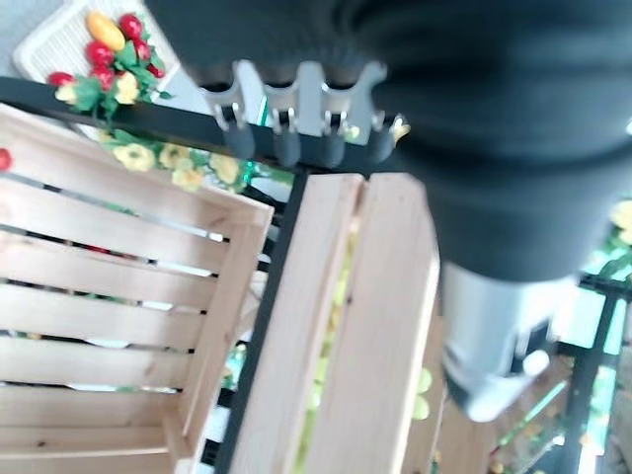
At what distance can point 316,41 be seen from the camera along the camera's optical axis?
0.240ft

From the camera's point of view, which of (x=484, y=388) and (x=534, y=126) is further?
(x=484, y=388)

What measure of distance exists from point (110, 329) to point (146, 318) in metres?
0.053

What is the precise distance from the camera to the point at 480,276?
0.086 metres

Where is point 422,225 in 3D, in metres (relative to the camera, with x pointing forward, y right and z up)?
(0.193, 0.062, 0.018)

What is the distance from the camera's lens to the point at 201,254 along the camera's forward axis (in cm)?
57.1

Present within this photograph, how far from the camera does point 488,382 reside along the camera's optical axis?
0.129 metres

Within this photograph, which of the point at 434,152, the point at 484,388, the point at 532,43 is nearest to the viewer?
the point at 532,43

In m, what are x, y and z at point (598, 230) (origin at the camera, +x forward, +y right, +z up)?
(0.071, 0.063, 0.005)

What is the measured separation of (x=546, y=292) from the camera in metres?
0.085

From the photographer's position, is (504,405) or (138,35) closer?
(504,405)

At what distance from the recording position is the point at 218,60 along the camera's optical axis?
0.290 ft

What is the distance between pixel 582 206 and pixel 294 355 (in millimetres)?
195

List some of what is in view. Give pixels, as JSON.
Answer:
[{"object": "white woven basket", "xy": [52, 42]}]

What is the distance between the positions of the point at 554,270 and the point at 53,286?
0.595 metres

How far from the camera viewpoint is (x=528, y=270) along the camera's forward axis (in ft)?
0.256

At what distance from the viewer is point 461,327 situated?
0.116 m
